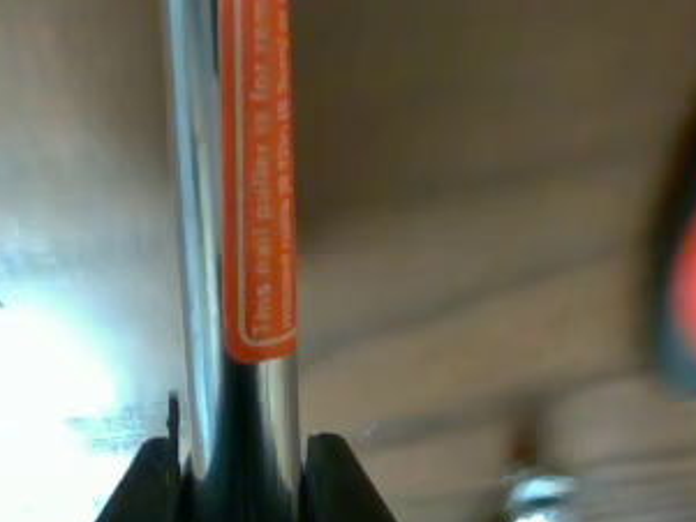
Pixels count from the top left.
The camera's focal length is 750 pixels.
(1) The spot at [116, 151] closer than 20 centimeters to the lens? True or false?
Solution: True
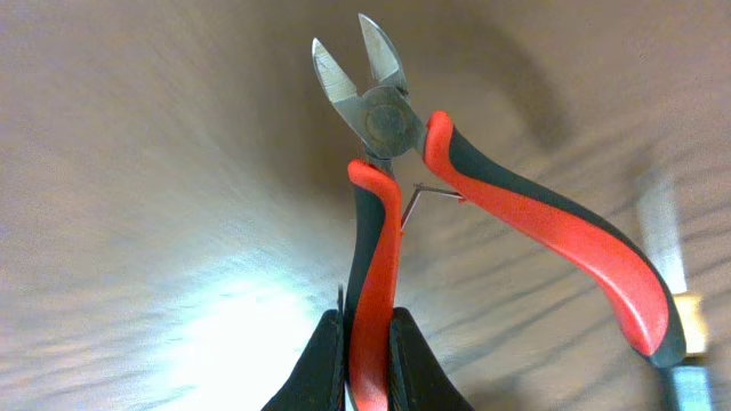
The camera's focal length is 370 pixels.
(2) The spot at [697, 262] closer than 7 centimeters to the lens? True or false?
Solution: False
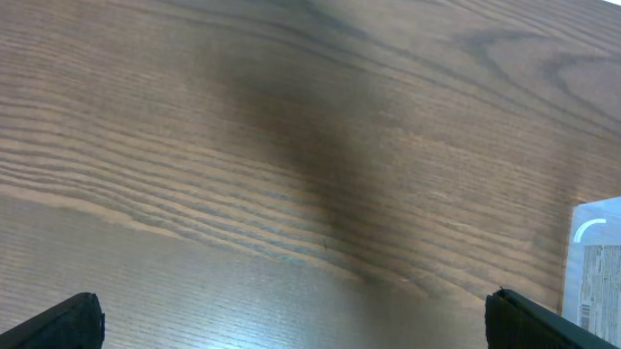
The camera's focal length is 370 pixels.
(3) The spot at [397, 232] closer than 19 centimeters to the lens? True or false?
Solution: False
